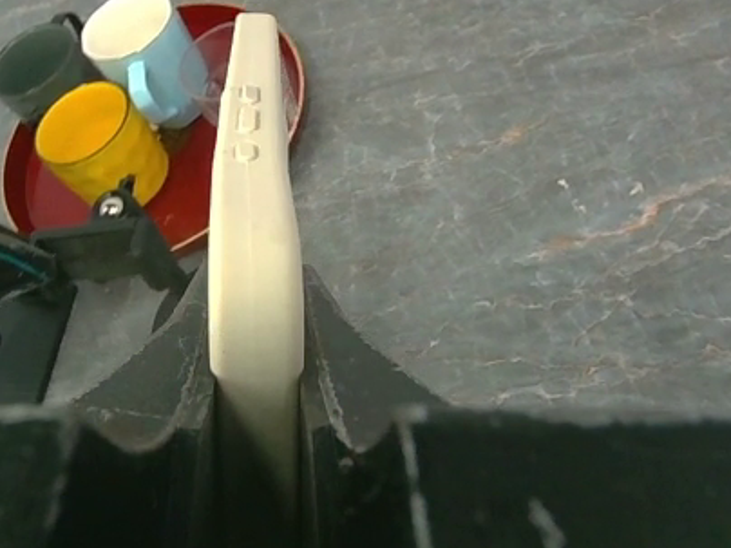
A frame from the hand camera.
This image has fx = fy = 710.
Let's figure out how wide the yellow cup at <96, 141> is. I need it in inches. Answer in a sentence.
The yellow cup at <96, 141> measures 3.2 inches across.
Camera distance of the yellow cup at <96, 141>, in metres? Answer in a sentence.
The yellow cup at <96, 141> lies at roughly 0.564 metres from the camera.
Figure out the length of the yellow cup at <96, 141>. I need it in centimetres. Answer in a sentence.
Measured end to end, the yellow cup at <96, 141> is approximately 11.4 centimetres.
